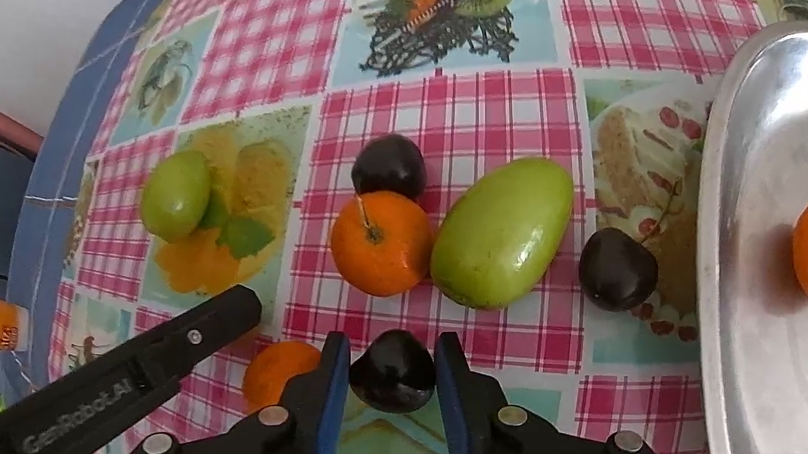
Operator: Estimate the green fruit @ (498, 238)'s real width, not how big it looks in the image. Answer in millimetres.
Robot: 34 millimetres
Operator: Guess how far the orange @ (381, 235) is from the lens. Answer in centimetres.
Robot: 12.5 centimetres
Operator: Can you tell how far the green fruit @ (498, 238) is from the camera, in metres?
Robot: 0.107 metres
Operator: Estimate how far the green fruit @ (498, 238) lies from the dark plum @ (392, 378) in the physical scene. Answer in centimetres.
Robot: 5.1 centimetres
